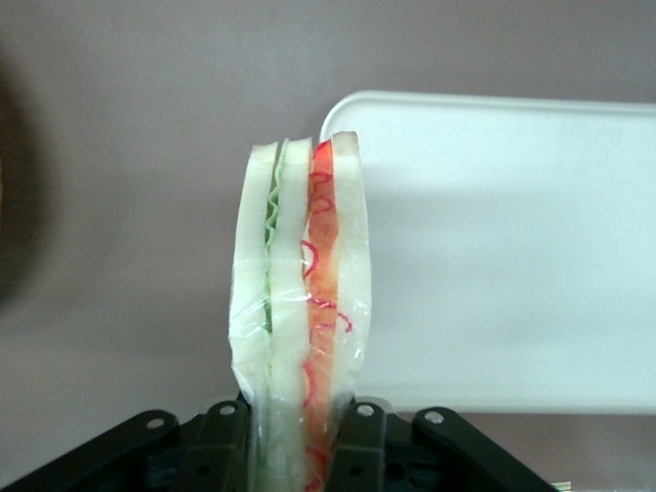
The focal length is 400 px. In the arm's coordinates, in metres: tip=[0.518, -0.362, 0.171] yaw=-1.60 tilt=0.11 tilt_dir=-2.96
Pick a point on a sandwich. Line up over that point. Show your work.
Sandwich: pixel (300, 308)
Going straight down, the gripper lands at: (301, 378)
Error right in the image ≈ 0.003 m
Error up in the image ≈ 0.047 m
Image right, in the arm's axes = (cos(yaw), sin(yaw)) = (cos(-1.60), sin(-1.60)) = (-0.029, -1.000)
Image up, in the arm's axes = (-sin(yaw), cos(yaw)) = (1.000, -0.029)
Move = error right × image right + error up × image up = 0.003 × (-0.029, -1.000) + 0.047 × (1.000, -0.029) = (0.047, -0.004) m
Target = tip + move = (0.518, -0.362) + (0.047, -0.004) = (0.565, -0.366) m
Distance to move = √(0.047² + (-0.004)²) = 0.047 m
Lined up before the move (within 0.02 m)? 0.047 ≥ 0.02, so no
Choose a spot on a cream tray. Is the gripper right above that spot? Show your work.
Cream tray: pixel (533, 256)
Going straight down, the gripper lands at: (301, 378)
Error right in the image ≈ 0.187 m
Error up in the image ≈ -0.002 m
Image right, in the arm's axes = (cos(yaw), sin(yaw)) = (cos(-1.60), sin(-1.60)) = (-0.029, -1.000)
Image up, in the arm's axes = (-sin(yaw), cos(yaw)) = (1.000, -0.029)
Move = error right × image right + error up × image up = 0.187 × (-0.029, -1.000) + (-0.002) × (1.000, -0.029) = (-0.007, -0.187) m
Target = tip + move = (0.518, -0.362) + (-0.007, -0.187) = (0.511, -0.549) m
Distance to move = √((-0.007)² + (-0.187)²) = 0.187 m
Lined up (within 0.02 m)? 0.187 ≥ 0.02, so no
